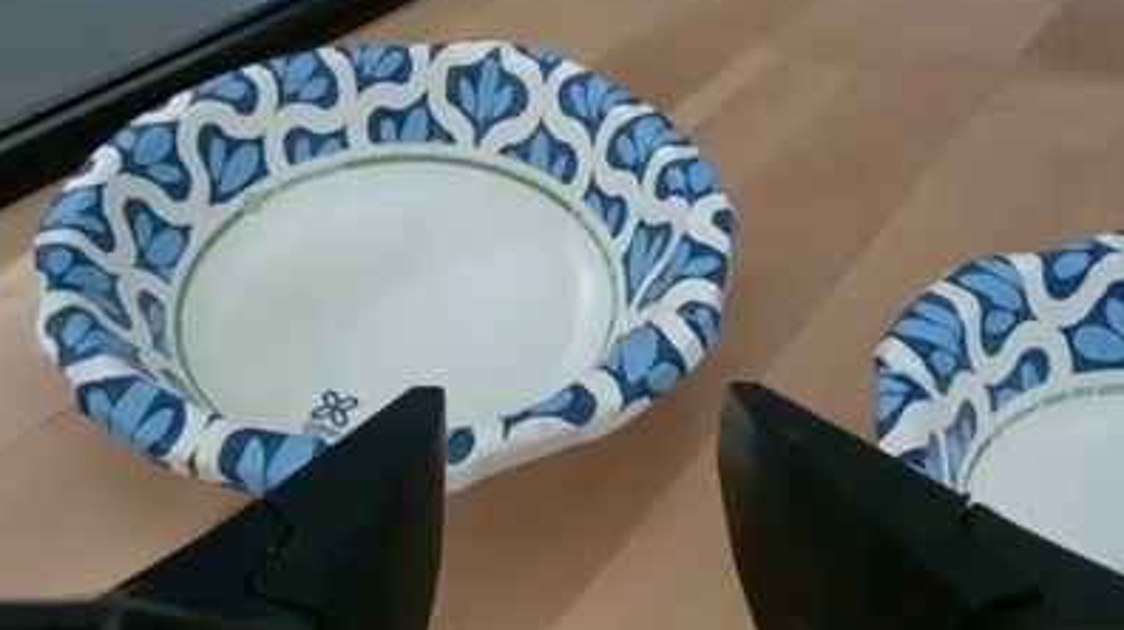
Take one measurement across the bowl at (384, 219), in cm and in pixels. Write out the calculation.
Actual span ≈ 16.7 cm
Edges: (41, 276), (728, 257)
Span in pixels = √((728 − 41)² + (276 − 257)²) = 687 px
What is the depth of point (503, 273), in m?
0.276
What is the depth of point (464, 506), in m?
0.220
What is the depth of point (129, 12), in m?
1.839
